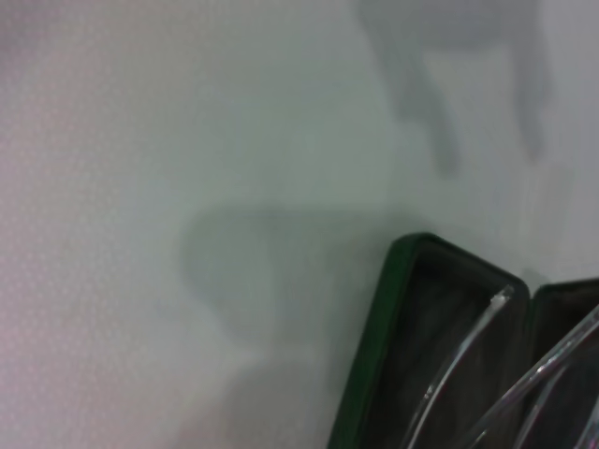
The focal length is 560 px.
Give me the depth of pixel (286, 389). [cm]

The depth of pixel (286, 389) is 17.9 cm.

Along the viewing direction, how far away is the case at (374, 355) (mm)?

The case at (374, 355) has a depth from the camera of 185 mm.

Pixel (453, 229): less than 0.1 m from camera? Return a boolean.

false

